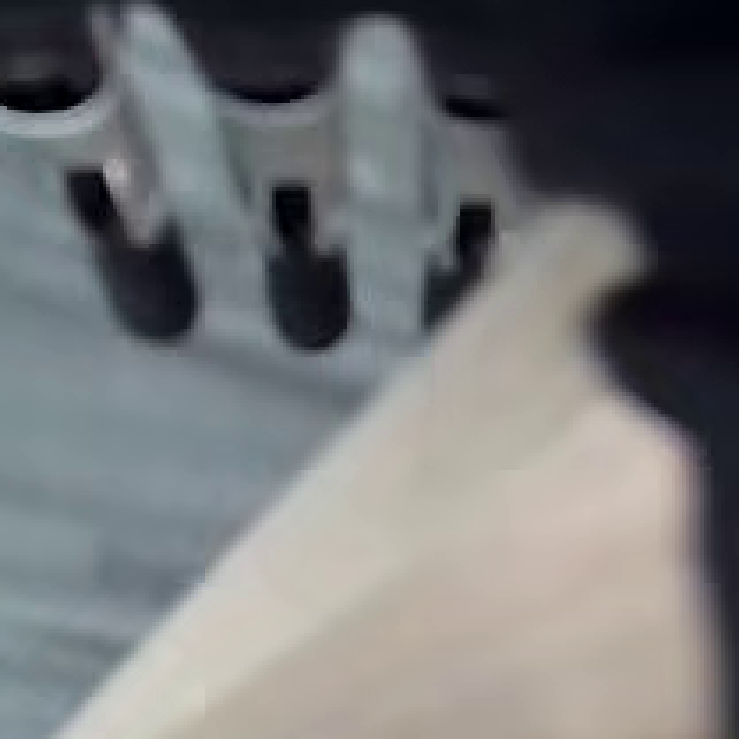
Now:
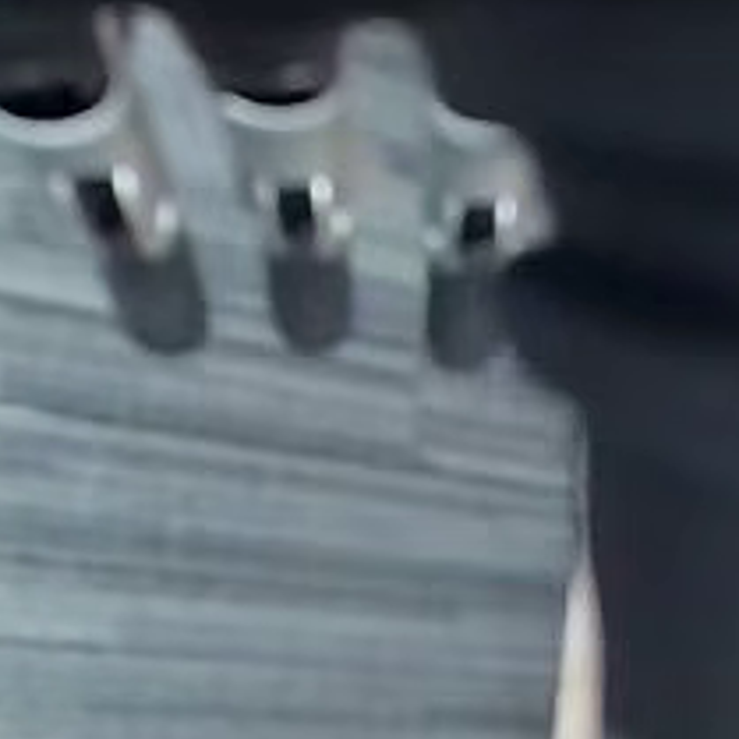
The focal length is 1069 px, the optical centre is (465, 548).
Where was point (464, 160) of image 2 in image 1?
on the gripper
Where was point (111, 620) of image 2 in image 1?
out of view
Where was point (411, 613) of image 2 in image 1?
out of view
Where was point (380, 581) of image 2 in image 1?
out of view
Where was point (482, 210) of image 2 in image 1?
on the gripper
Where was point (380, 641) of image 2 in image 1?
out of view
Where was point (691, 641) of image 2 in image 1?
on the gripper
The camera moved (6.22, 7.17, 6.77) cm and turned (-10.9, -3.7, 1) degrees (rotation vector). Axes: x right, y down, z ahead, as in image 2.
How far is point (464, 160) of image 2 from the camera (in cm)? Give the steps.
Same point in image 1: it moves with the camera, so can't triangulate
Estimated depth ≈ 11.0 cm
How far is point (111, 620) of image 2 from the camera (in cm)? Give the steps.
Same point in image 1: out of view, so can't triangulate
Estimated depth ≈ 59.2 cm
